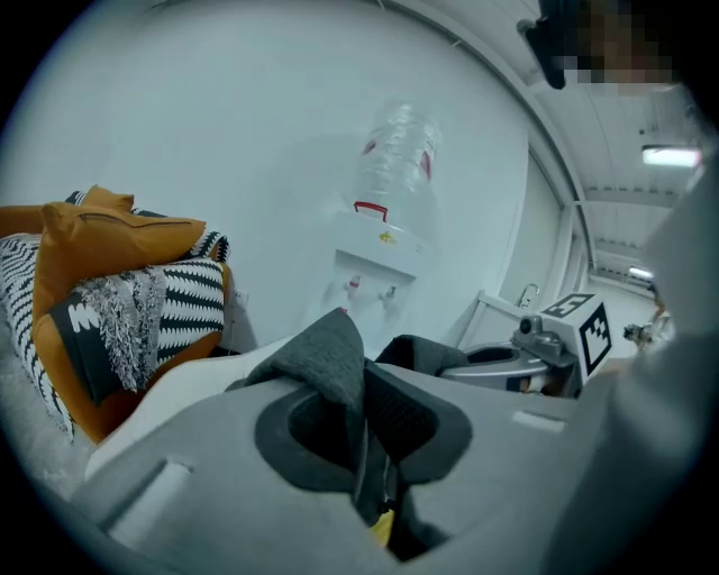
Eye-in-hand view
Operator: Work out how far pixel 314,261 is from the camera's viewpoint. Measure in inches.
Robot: I'd estimate 28.0 in.
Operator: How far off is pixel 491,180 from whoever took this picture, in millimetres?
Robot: It's roughly 829 mm from the lens.
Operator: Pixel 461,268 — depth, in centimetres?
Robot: 91.0 cm from the camera.
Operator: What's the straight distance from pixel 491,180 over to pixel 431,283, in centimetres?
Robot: Looks like 81.6 cm.
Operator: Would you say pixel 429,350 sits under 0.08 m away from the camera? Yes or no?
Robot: No
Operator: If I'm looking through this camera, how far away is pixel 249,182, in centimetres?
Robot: It's about 57.0 cm away.
